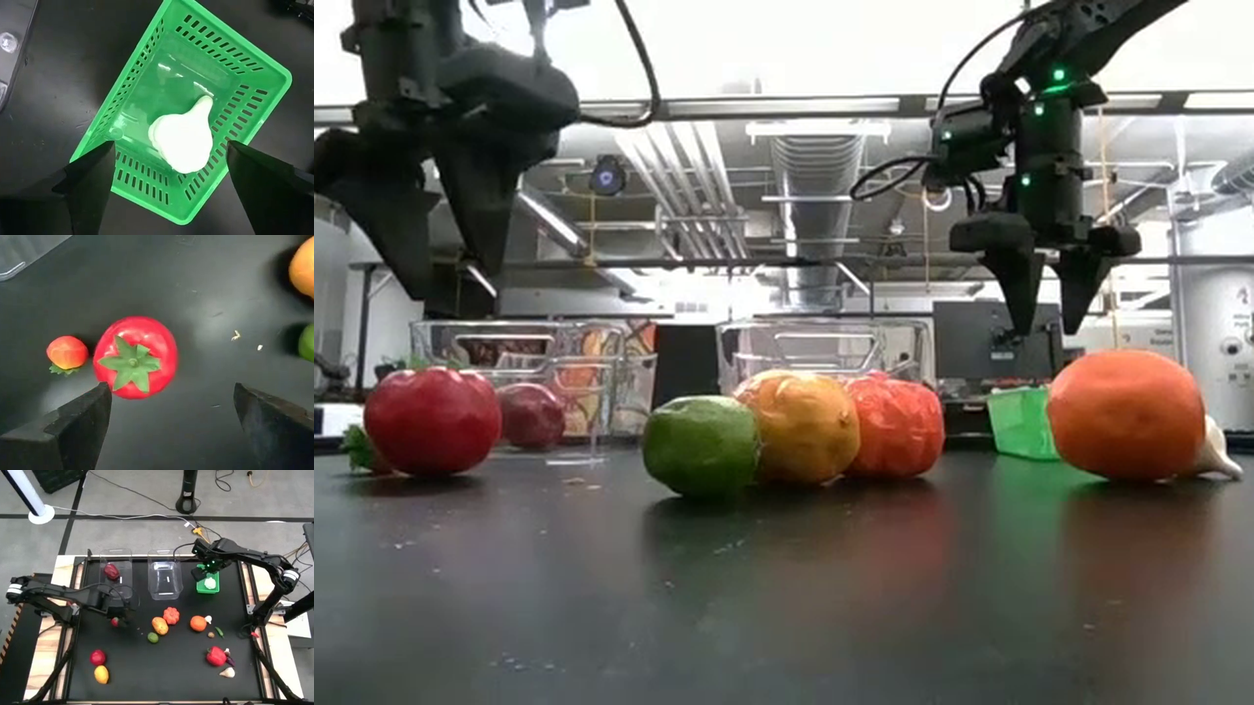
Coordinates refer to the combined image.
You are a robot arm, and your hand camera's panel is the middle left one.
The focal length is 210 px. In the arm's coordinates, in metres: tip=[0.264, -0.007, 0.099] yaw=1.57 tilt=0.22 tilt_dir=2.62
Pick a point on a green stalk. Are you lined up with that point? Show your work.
Green stalk: pixel (134, 357)
Going straight down, the gripper lands at: (161, 370)
Offset right in the image ≈ -0.020 m
Offset up in the image ≈ 0.011 m
Image right, in the arm's axes = (cos(yaw), sin(yaw)) = (cos(1.57), sin(1.57)) = (0.001, 1.000)
Image up, in the arm's axes = (-sin(yaw), cos(yaw)) = (-1.000, 0.001)
Move = offset right × image right + offset up × image up = -0.020 × (0.001, 1.000) + 0.011 × (-1.000, 0.001) = (-0.011, -0.020) m
Goal = tip + move = (0.264, -0.007) + (-0.011, -0.020) = (0.253, -0.027) m
Length of the move = √((-0.011)² + (-0.020)²) = 0.023 m
Lined up (within 0.02 m)? 0.023 ≥ 0.02, so no
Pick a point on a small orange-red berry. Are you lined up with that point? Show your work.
Small orange-red berry: pixel (66, 352)
Going straight down, the gripper lands at: (161, 370)
Offset right in the image ≈ -0.076 m
Offset up in the image ≈ 0.010 m
Image right, in the arm's axes = (cos(yaw), sin(yaw)) = (cos(1.57), sin(1.57)) = (0.001, 1.000)
Image up, in the arm's axes = (-sin(yaw), cos(yaw)) = (-1.000, 0.001)
Move = offset right × image right + offset up × image up = -0.076 × (0.001, 1.000) + 0.010 × (-1.000, 0.001) = (-0.010, -0.076) m
Goal = tip + move = (0.264, -0.007) + (-0.010, -0.076) = (0.254, -0.083) m
Length of the move = √((-0.010)² + (-0.076)²) = 0.077 m
Lined up (within 0.02 m)? 0.077 ≥ 0.02, so no
